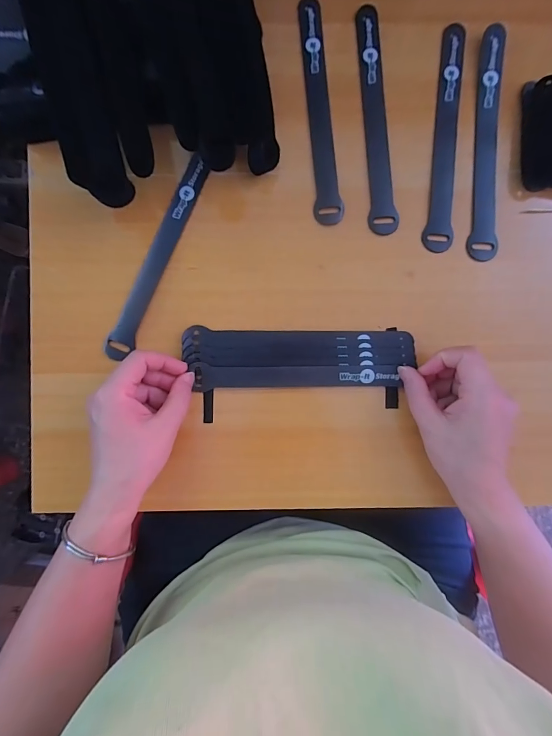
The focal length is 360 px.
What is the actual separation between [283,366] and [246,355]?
0.113 ft

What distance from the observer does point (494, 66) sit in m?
0.342

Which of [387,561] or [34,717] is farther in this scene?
[387,561]

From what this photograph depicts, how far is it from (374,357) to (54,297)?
295 mm

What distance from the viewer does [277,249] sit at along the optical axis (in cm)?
33.2

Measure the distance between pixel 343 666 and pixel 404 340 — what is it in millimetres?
239

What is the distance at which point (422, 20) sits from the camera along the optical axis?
35.0cm

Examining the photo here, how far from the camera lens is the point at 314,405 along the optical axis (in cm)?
32.7

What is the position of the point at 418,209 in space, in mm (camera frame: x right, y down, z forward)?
(130, -145, 333)

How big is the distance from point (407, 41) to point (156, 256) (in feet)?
1.033

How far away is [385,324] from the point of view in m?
0.327

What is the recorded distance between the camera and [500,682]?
169 mm

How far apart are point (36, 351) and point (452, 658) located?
0.370 meters

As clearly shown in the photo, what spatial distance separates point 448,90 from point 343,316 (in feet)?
0.783

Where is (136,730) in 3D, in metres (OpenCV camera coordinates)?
(-0.058, 0.151, 0.152)

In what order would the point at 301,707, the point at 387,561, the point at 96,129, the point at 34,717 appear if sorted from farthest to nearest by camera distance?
1. the point at 387,561
2. the point at 96,129
3. the point at 34,717
4. the point at 301,707

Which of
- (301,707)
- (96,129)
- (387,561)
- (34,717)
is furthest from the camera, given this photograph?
(387,561)

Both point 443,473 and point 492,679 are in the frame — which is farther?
point 443,473

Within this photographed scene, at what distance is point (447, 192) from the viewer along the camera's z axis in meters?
0.333

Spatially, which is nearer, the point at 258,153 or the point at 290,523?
the point at 258,153

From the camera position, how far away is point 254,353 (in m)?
0.323

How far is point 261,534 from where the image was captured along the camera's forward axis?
36.1cm

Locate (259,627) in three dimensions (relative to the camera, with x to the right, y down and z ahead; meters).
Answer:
(-0.008, 0.135, 0.190)
